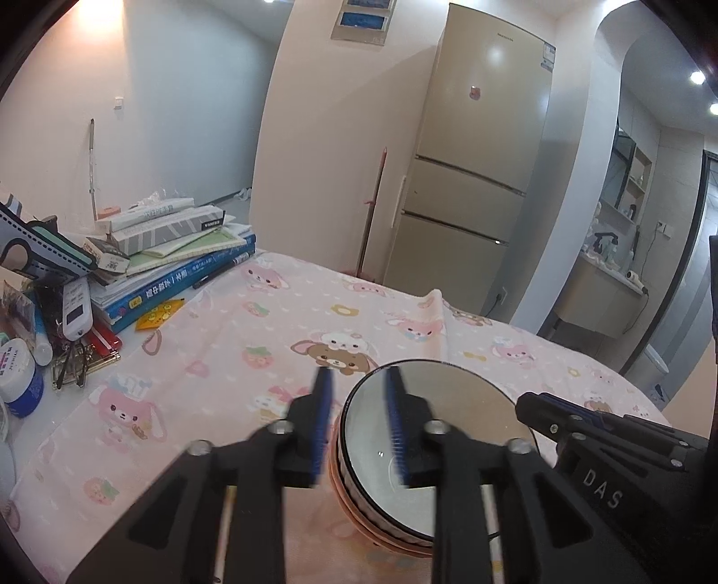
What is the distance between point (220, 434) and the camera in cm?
17.3

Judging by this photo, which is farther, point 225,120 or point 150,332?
point 225,120

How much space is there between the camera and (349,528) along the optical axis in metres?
0.137

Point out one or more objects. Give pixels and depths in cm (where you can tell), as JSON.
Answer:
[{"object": "pink bowl", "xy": [345, 497], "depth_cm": 10.1}, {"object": "remote", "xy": [76, 310]}, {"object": "white bowl", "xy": [364, 434]}, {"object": "red broom", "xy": [371, 210], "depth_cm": 130.3}, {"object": "pink cartoon tablecloth", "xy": [250, 340], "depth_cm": 27.1}, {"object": "beige fridge", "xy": [475, 180], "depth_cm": 98.8}]

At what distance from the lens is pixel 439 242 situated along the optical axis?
1.145m

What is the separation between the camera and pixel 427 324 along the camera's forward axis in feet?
1.226

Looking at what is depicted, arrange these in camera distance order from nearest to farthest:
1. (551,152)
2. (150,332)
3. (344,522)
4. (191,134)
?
1. (344,522)
2. (150,332)
3. (551,152)
4. (191,134)

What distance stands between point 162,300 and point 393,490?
0.319m

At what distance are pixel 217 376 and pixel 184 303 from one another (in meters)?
0.127

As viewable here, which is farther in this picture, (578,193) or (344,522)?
(578,193)

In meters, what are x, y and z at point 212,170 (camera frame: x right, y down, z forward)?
(-1.695, -1.543, 2.619)

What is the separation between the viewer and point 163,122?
62.05 inches

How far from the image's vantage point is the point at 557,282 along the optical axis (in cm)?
122.1

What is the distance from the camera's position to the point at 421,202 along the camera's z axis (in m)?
1.072

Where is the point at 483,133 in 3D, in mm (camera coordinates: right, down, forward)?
(508, -687, 881)

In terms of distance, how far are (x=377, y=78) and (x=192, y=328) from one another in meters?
1.612

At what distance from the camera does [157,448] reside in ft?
0.463

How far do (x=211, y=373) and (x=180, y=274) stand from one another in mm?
157
